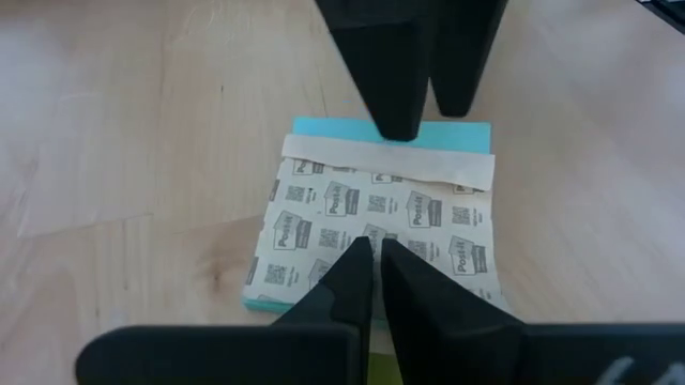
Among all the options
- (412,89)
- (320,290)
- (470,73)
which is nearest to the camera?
(320,290)

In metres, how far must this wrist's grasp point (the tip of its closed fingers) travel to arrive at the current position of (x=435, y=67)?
0.074

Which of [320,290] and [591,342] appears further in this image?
[320,290]

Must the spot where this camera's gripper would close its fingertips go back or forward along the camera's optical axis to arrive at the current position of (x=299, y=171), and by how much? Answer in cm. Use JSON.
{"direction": "forward", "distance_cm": 2.3}

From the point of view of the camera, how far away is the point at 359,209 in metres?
0.122

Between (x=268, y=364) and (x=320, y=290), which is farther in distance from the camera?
(x=320, y=290)

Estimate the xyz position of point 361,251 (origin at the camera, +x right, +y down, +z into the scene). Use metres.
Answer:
(0.004, 0.015, 0.095)

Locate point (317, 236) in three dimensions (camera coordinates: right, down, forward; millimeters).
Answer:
(-10, 14, 119)

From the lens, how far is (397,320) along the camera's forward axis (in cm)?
8.5

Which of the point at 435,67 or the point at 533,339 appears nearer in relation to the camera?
the point at 533,339

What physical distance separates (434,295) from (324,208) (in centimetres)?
6.3

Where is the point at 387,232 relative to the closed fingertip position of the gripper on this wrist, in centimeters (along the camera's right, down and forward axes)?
(0.4, -0.7, 0.7)

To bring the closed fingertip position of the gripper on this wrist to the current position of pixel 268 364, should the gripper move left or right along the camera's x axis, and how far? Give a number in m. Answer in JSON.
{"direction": "left", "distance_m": 0.018}

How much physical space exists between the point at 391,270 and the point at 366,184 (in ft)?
0.146

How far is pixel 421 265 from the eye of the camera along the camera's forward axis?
8.5 cm

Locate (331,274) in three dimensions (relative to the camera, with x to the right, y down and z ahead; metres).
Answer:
(-0.003, 0.018, 0.080)

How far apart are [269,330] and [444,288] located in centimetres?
4.7

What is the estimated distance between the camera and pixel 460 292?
0.070 metres

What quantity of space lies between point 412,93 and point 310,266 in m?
0.063

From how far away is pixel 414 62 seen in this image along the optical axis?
0.097 metres

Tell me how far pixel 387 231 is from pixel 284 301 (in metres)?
0.041

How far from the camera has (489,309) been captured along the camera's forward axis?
6.3 centimetres

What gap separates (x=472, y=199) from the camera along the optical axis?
0.395 feet

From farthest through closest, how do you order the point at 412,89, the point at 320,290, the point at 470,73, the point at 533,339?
the point at 470,73 → the point at 412,89 → the point at 320,290 → the point at 533,339

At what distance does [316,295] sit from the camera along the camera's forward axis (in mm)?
69

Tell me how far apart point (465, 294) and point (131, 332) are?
0.058m

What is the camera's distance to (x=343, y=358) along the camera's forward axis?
0.037m
